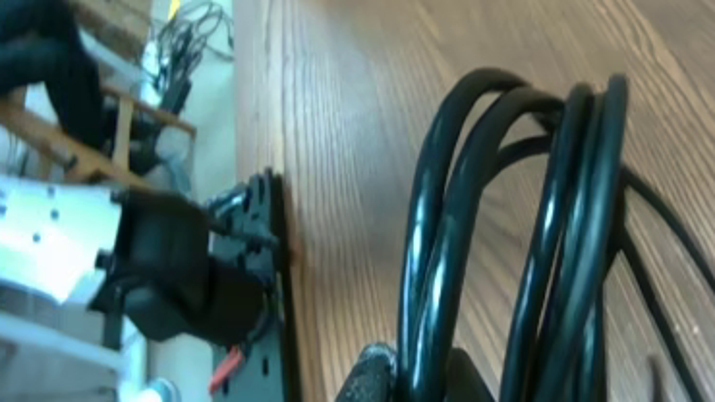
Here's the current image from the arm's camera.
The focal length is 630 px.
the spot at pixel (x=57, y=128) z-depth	87.6 in
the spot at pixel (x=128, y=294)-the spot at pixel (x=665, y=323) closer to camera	The spot at pixel (x=665, y=323)
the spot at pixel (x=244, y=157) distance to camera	27.7 in
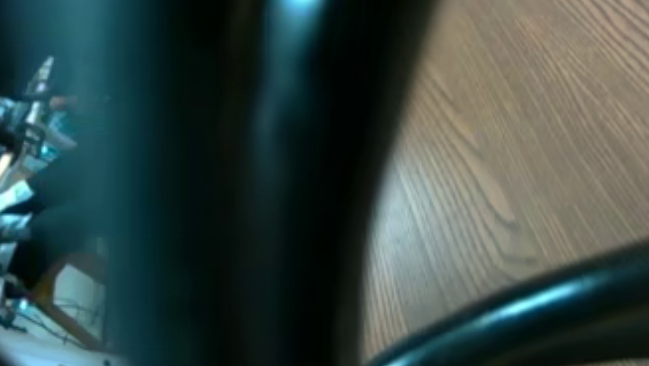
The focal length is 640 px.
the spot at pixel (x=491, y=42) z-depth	24.7 in
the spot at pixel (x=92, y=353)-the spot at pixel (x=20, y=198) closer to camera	The spot at pixel (x=92, y=353)
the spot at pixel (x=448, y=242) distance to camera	21.0 in
